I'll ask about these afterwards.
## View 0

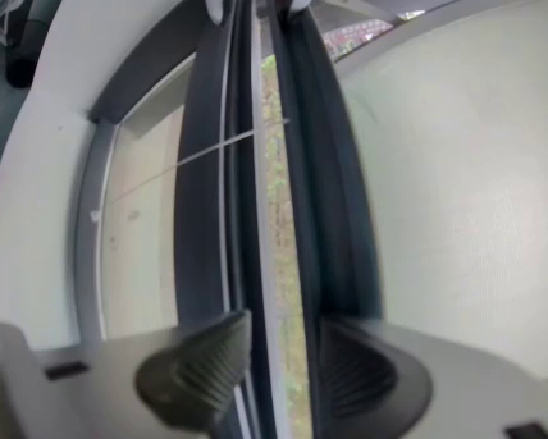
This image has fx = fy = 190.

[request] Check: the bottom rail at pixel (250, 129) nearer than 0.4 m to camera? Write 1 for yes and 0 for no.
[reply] 1
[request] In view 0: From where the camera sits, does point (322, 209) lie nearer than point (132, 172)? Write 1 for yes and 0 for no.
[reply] 1
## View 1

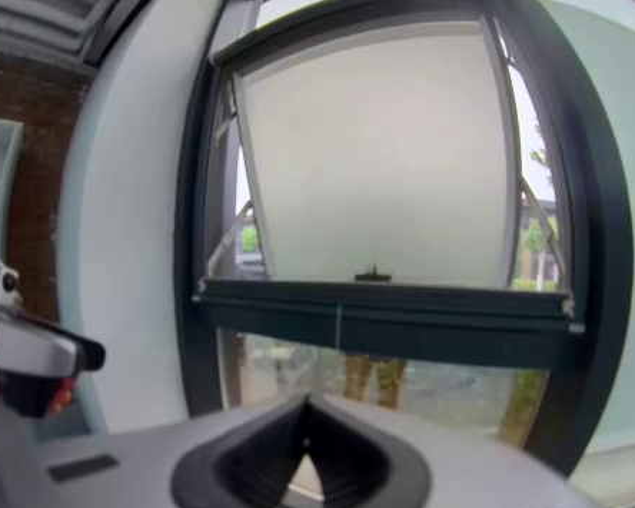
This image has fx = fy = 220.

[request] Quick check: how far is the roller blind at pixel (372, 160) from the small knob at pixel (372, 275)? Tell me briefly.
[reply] Estimated: 0.340 m.
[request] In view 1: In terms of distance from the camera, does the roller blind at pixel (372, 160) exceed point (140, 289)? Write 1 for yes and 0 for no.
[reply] 1
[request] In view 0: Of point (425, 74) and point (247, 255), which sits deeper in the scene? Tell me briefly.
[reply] Point (425, 74) is the more distant one.
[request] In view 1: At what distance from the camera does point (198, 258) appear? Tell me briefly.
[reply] It's about 0.532 m away.
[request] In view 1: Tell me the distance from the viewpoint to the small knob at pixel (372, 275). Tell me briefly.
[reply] It's about 0.663 m away.
